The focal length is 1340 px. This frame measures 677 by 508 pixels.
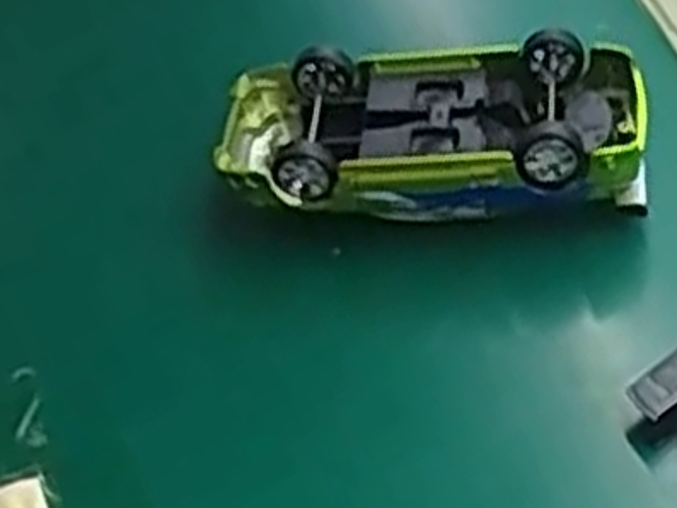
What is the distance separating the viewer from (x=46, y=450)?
38.8 cm

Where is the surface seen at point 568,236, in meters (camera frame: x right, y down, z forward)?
(0.072, -0.006, 0.414)

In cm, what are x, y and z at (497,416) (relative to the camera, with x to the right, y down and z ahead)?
(4.5, 4.6, 37.4)

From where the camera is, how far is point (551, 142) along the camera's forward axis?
38.6 centimetres

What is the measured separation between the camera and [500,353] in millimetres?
390

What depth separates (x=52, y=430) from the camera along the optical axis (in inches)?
15.37

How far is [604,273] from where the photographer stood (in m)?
0.40

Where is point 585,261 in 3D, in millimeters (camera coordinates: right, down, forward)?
(76, 2, 408)

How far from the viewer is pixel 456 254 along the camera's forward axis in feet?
1.35

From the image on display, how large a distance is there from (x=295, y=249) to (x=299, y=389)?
0.05 meters

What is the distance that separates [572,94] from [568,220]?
0.132 ft

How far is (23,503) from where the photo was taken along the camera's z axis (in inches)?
14.76

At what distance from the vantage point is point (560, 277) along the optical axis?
1.330 ft

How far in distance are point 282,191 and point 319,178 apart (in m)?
0.01

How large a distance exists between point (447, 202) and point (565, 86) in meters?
0.06

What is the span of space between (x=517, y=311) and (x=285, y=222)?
0.249ft

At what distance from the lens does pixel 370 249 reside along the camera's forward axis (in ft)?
1.36

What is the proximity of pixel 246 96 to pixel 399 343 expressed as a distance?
9.7 centimetres
